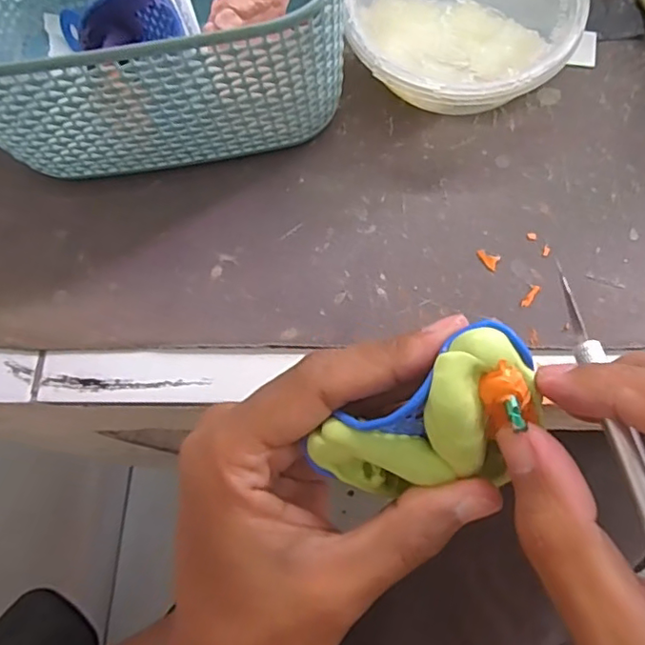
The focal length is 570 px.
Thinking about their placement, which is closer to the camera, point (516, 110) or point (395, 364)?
point (395, 364)

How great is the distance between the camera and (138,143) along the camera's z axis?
0.24 meters

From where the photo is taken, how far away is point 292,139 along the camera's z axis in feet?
0.83

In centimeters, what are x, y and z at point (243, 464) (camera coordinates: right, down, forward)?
(-2.2, 4.0, 16.9)

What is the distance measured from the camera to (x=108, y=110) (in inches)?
8.47

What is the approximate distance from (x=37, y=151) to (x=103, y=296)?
0.07 meters

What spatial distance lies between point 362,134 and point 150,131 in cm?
9.5

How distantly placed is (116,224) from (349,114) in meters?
0.12

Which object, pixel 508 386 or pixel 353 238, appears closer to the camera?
pixel 508 386

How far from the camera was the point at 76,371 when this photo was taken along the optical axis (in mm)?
249

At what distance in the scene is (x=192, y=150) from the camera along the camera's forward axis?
248 millimetres

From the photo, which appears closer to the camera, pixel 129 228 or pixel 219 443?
pixel 219 443

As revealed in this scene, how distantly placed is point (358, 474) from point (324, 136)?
161 mm

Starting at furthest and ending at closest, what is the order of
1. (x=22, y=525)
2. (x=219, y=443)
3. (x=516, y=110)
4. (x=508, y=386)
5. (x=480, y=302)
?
1. (x=22, y=525)
2. (x=516, y=110)
3. (x=480, y=302)
4. (x=219, y=443)
5. (x=508, y=386)

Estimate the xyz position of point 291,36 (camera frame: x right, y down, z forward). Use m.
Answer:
(-0.010, -0.099, 0.193)

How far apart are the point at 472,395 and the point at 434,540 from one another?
46 millimetres

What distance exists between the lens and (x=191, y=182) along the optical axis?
268 mm

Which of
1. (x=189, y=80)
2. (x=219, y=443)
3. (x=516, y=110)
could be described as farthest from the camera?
(x=516, y=110)

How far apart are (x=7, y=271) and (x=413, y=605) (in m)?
0.30

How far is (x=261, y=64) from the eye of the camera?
20.1 cm

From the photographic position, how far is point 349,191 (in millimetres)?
257

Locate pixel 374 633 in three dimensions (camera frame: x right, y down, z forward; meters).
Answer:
(0.035, 0.199, 0.381)

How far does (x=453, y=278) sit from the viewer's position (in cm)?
24.0
